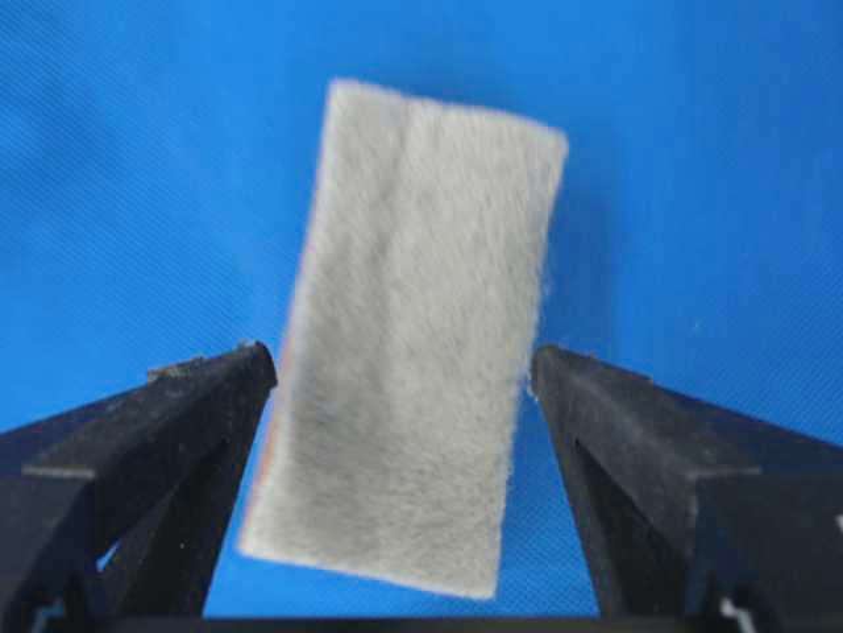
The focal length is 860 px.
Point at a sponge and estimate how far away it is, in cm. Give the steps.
Pixel: (408, 342)
Endpoints: (365, 575), (456, 105)
Apparent span = √((456 − 365)² + (575 − 105)²) = 479 px
Real span ≈ 10.8 cm
Distance = focal length × real span / apparent span = 860 × 10.8 / 479 = 19.4 cm
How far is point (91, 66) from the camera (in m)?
0.224
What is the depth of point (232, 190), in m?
0.221
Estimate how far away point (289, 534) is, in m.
0.183
